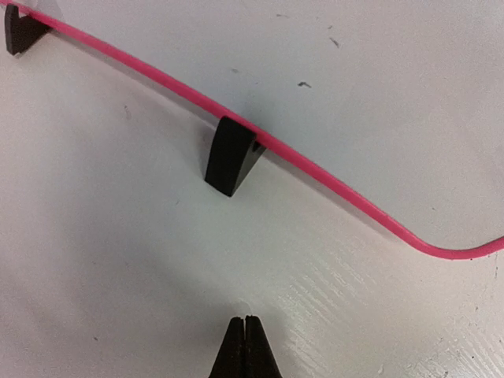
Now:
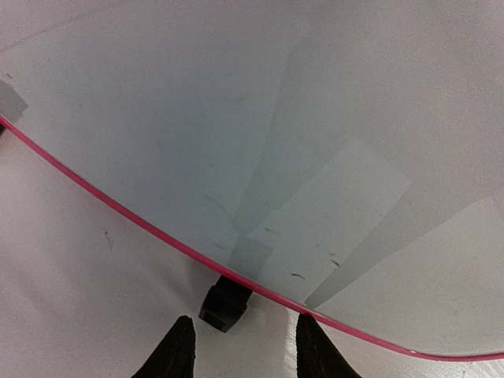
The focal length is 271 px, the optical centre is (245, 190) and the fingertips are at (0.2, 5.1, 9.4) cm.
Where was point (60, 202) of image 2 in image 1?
[86, 86]
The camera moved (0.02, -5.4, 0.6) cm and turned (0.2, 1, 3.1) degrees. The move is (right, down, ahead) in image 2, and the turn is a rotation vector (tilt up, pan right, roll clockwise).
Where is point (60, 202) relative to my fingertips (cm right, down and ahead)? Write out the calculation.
Same point in image 1: (86, 86)
Lens distortion: too large to triangulate
Estimated depth ≈ 10.6 cm
Right of the camera ≈ -8.6 cm
Down from the camera ≈ 0.6 cm
From the fingertips = (right, down, depth) − fingertips = (-8.6, 0.6, 10.6) − (0.2, 5.1, 9.4) = (-8.8, -4.5, 1.2) cm
Between the fingers? no
